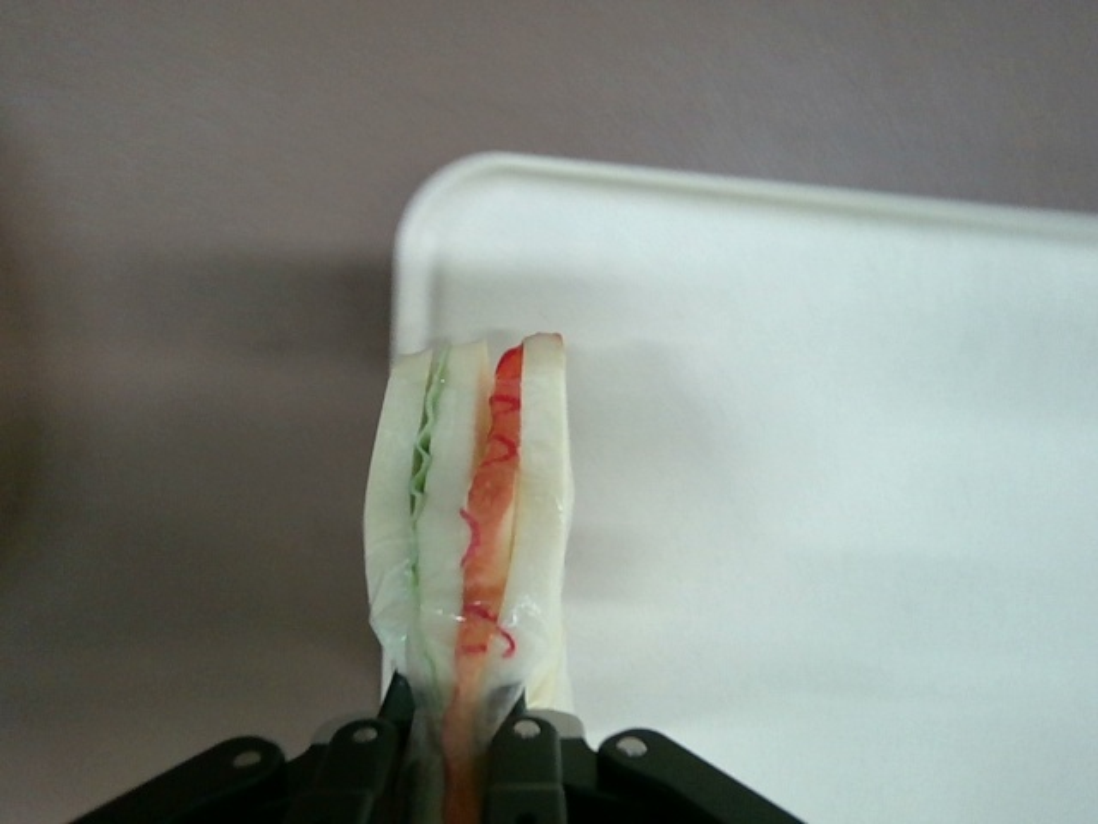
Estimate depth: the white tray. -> 246 millimetres.
